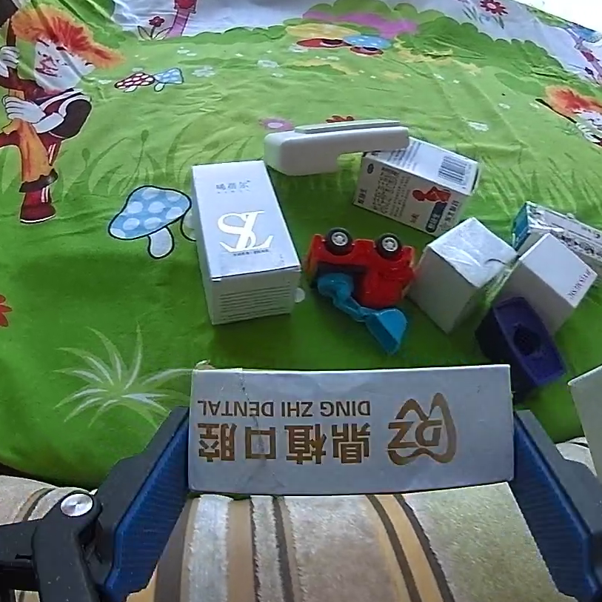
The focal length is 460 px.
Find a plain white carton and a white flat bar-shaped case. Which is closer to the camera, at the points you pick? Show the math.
Plain white carton: at (463, 271), depth: about 21.5 cm
White flat bar-shaped case: at (333, 145), depth: about 25.7 cm
Depths: 21.5 < 25.7
Closer to the camera: plain white carton
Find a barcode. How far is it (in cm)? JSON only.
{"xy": [458, 173], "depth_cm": 26.8}
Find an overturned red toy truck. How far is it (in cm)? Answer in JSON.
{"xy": [359, 263], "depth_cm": 22.4}
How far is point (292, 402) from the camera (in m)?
0.104
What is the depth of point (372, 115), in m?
0.367
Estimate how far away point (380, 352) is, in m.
0.231
